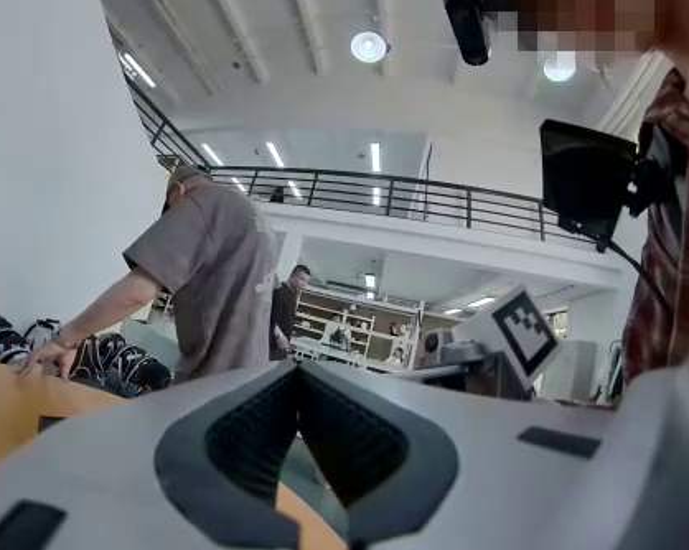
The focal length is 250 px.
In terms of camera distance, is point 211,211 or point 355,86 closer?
point 211,211

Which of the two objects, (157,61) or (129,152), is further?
(157,61)

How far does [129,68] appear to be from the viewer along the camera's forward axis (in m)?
3.987

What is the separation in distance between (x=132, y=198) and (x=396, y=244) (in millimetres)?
4061

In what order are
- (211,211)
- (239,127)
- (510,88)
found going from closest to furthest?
(211,211) < (510,88) < (239,127)

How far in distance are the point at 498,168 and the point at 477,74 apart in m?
2.293

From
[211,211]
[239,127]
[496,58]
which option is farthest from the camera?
[239,127]

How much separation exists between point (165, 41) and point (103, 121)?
19.063 ft

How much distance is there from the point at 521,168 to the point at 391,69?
13.181ft

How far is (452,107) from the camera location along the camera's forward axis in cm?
519.0

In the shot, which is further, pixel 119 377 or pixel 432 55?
pixel 432 55

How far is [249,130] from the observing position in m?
6.172

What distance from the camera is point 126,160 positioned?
1.768 meters

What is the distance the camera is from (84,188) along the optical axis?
54.82 inches

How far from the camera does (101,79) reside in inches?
45.44

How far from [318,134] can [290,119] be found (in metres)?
0.900

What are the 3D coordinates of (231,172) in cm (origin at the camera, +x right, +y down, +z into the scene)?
(-283.6, -260.0, 550.8)

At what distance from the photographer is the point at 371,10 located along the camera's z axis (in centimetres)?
353.6

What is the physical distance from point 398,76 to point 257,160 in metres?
5.159

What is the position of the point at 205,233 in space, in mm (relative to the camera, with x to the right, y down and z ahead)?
(-363, -104, 578)

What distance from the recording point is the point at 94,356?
5.416ft

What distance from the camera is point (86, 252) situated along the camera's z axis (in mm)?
1565

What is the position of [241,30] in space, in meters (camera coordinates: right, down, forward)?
(-2.183, -5.670, 3.763)
